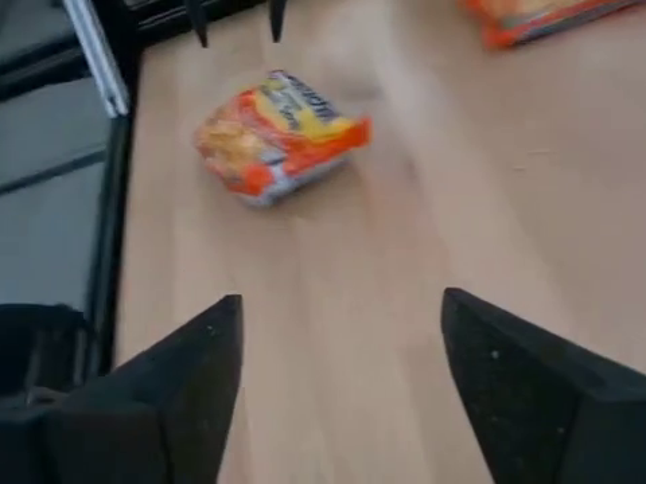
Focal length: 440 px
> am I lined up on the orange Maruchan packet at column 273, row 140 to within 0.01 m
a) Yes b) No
b
